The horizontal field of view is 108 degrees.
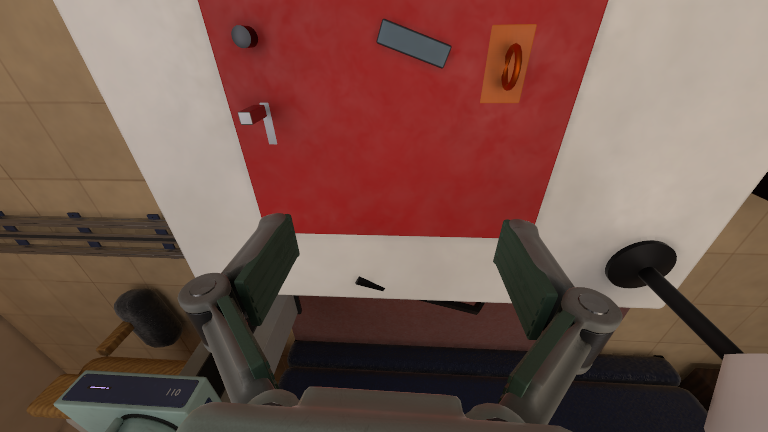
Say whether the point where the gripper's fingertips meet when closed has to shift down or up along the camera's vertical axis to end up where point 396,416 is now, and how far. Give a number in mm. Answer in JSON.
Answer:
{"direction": "down", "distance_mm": 26}

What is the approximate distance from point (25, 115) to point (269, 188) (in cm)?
158.1

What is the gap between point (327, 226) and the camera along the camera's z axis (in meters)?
0.56

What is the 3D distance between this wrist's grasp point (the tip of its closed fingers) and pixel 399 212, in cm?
39.9

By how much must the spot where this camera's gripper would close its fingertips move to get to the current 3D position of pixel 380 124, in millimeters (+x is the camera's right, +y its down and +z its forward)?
(-11, -155, 312)

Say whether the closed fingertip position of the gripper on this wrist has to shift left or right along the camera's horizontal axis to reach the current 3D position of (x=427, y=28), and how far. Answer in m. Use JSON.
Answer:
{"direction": "right", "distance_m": 0.053}

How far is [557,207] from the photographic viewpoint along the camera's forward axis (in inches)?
20.37

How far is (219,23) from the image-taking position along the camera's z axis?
0.39 m

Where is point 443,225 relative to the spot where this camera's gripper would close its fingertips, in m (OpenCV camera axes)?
(0.109, 0.008, 0.408)

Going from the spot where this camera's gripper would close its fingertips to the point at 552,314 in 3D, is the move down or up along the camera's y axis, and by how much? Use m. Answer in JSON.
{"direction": "down", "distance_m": 0.025}

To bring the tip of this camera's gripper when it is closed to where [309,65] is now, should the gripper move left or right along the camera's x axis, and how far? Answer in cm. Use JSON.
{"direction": "left", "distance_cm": 11.3}

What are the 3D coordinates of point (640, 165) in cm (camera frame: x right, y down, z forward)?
(42.3, -8.3, 46.7)

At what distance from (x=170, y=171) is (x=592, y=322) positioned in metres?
0.65

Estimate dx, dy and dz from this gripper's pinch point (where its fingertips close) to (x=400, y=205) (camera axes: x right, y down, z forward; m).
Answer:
(0.026, -0.029, 0.390)

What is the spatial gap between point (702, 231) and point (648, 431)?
1.66m

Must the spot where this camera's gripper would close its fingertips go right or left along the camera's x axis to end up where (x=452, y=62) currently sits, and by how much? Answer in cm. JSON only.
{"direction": "right", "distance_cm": 9.1}

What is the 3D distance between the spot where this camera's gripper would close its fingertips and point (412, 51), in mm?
346

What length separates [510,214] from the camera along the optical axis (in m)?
0.52

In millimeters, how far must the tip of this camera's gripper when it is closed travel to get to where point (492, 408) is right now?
83

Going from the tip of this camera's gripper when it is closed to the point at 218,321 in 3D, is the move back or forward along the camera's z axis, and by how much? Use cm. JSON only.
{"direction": "back", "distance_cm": 5.3}
